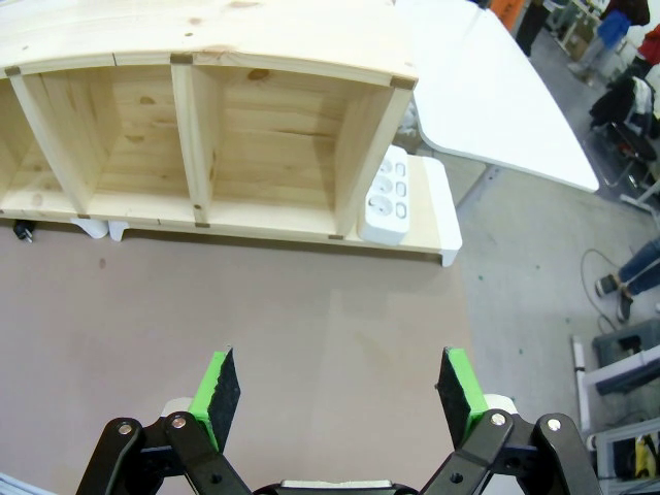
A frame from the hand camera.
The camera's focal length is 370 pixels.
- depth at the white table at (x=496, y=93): 0.991 m
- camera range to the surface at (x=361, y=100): 0.435 m
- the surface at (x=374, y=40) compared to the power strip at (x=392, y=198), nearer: The surface at (x=374, y=40)
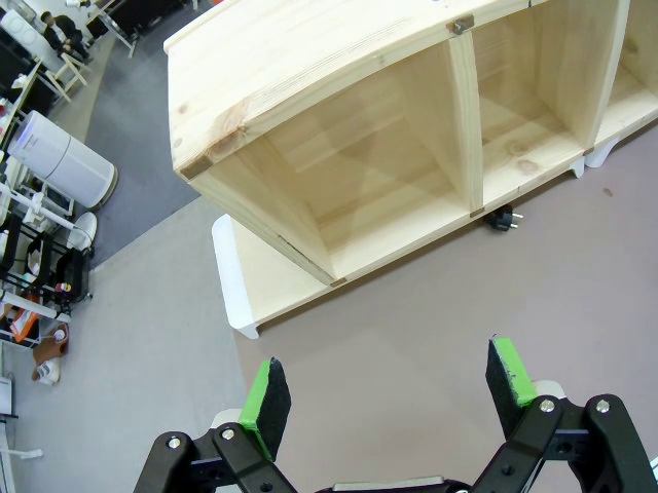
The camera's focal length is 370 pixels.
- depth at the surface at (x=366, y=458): 0.421 m
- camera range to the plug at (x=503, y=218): 0.447 m
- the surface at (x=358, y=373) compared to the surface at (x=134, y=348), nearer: The surface at (x=358, y=373)
